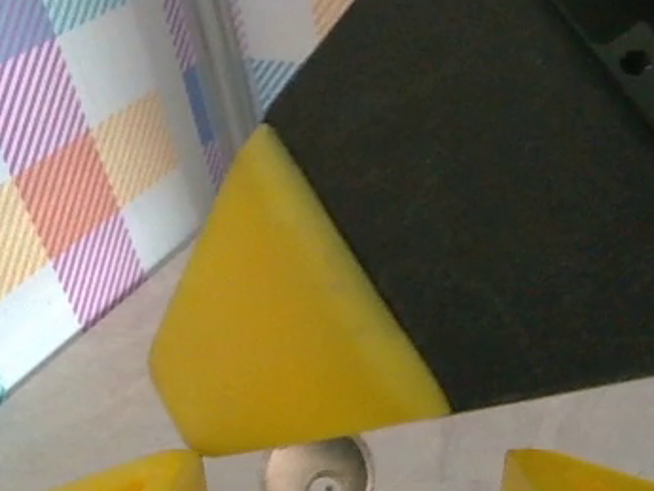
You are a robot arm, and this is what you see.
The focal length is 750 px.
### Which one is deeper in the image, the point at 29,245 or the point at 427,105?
the point at 29,245

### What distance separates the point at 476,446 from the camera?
53 cm

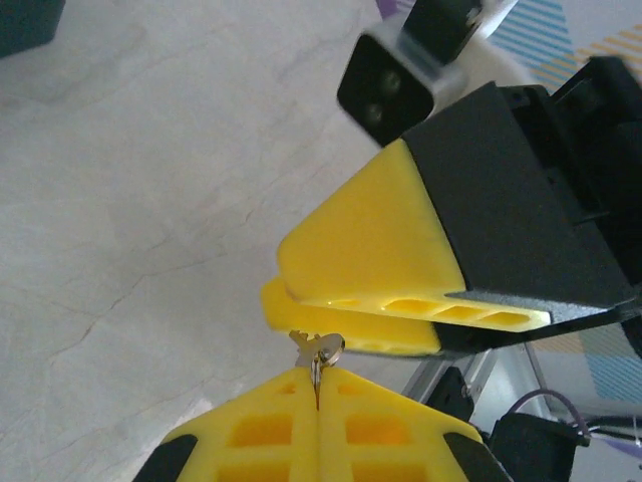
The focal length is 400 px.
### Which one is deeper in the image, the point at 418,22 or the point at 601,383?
the point at 601,383

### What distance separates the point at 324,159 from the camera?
38 cm

